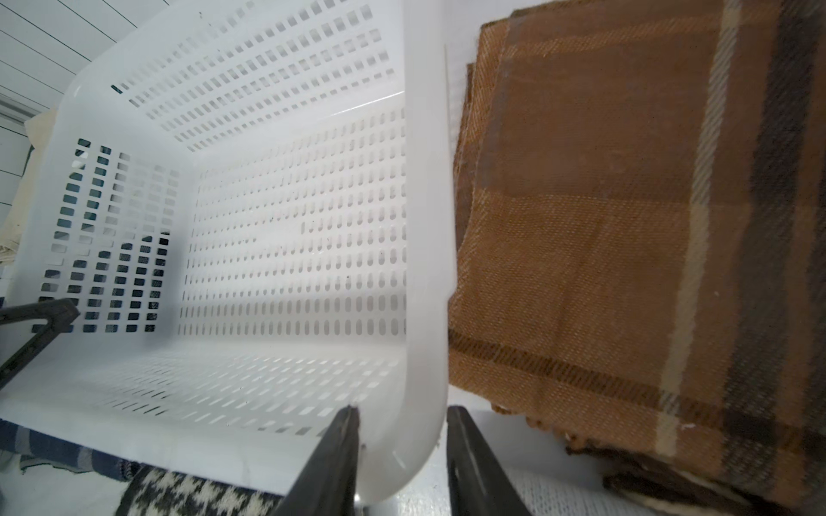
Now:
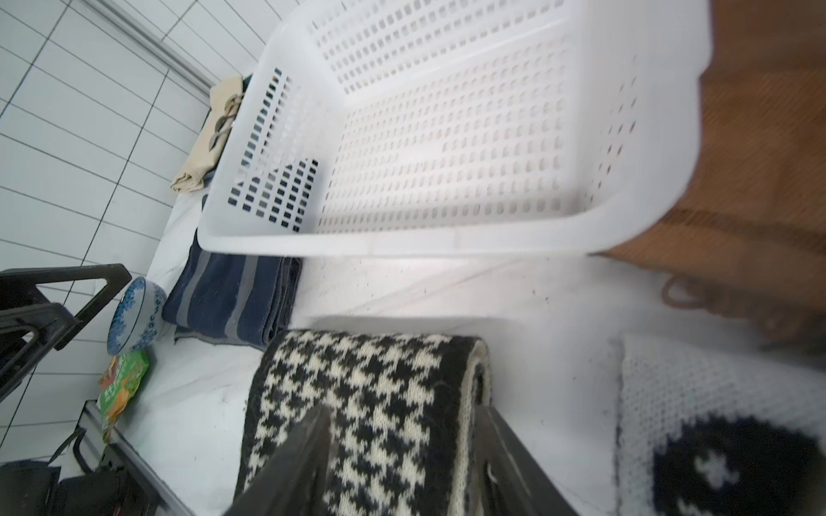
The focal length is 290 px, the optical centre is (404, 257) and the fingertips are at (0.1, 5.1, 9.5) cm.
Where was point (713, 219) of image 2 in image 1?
[513, 356]
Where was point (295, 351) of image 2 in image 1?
[152, 505]
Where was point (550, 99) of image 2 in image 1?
[395, 182]
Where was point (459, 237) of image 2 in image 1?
[247, 466]
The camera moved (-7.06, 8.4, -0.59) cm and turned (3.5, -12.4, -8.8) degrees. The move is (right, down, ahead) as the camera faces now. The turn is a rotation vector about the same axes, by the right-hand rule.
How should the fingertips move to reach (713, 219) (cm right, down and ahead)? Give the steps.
Match in image 1: (513, 356)
Lens distortion: small
Corrected for the turn = (513, 356) rotated by (-3.5, 12.4, 8.8) degrees = (575, 412)
Parallax in y = 412 − 219 = 193 px
Pixels from centre = 412 − 257 = 155 px
Depth = (focal length × move down − pixels from centre × move ahead) ÷ parallax = (290 × 8.4 − 155 × (-0.59)) ÷ 193 = (2436 − (-91.45)) ÷ 193 = 2527.45 ÷ 193 = 13.1 cm
Right of the camera = (x − centre x) × depth ÷ focal length = (713 − 404) × 13.1 ÷ 290 = 14.0 cm
Down from the camera = (y − centre y) × depth ÷ focal length = (219 − 257) × 13.1 ÷ 290 = -1.7 cm
From the fingertips = (right, down, depth) − fingertips = (14.0, -1.7, 13.1) − (0.1, 5.1, 9.5) = (13.9, -6.8, 3.6) cm
Between the fingers? no
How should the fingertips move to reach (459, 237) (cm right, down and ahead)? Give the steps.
Match in image 1: (247, 466)
Lens distortion: small
Corrected for the turn = (247, 466) rotated by (-3.5, 12.4, 8.8) degrees = (287, 451)
Parallax in y = 451 − 237 = 214 px
Pixels from centre = 451 − 257 = 194 px
Depth = (focal length × move down − pixels from centre × move ahead) ÷ parallax = (290 × 8.4 − 194 × (-0.59)) ÷ 214 = (2436 − (-114.46)) ÷ 214 = 2550.46 ÷ 214 = 11.9 cm
Right of the camera = (x − centre x) × depth ÷ focal length = (459 − 404) × 11.9 ÷ 290 = 2.3 cm
Down from the camera = (y − centre y) × depth ÷ focal length = (237 − 257) × 11.9 ÷ 290 = -0.8 cm
From the fingertips = (right, down, depth) − fingertips = (2.3, -0.8, 11.9) − (0.1, 5.1, 9.5) = (2.2, -5.9, 2.4) cm
Between the fingers? no
